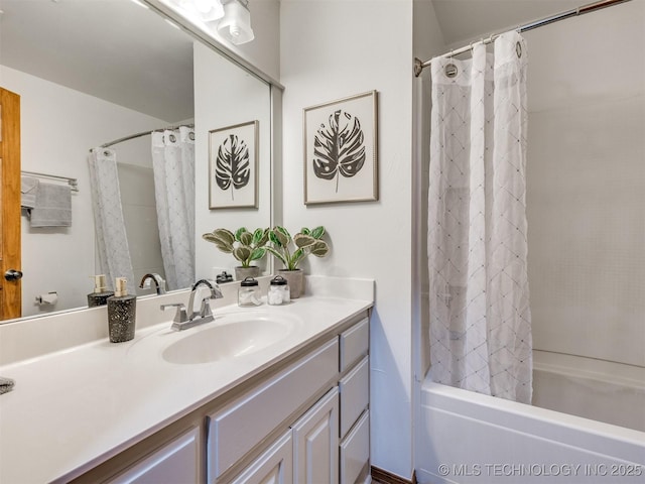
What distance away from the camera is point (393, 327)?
4.39 ft

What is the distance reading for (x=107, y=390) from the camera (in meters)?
0.59

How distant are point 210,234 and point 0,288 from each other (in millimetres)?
663

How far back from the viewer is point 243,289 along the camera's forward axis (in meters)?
1.31

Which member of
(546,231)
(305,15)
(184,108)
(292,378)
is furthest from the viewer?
(546,231)

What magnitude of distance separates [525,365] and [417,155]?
99 centimetres

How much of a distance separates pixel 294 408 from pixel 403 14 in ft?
5.20

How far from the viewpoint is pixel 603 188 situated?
1.69 m

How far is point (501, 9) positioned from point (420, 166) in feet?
3.81

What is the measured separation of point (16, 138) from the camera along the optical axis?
2.50 feet

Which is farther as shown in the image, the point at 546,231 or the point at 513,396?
the point at 546,231

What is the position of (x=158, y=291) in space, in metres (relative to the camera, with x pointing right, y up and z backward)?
(-0.58, -0.18, -1.06)

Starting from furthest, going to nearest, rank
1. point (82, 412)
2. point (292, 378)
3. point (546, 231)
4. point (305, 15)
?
point (546, 231) > point (305, 15) > point (292, 378) > point (82, 412)

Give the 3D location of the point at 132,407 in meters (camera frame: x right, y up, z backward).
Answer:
(-0.34, -0.30, -0.53)

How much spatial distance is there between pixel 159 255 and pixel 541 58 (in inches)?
94.8

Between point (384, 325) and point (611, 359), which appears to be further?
point (611, 359)

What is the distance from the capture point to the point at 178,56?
1.15 m

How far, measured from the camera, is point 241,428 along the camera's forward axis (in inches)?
26.0

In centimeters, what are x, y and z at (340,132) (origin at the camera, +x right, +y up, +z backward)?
(9, 53, -145)

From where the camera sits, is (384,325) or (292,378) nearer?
(292,378)

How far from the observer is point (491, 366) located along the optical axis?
4.11ft

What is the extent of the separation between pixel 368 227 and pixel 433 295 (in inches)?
16.7

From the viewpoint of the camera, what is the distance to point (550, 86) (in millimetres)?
1822
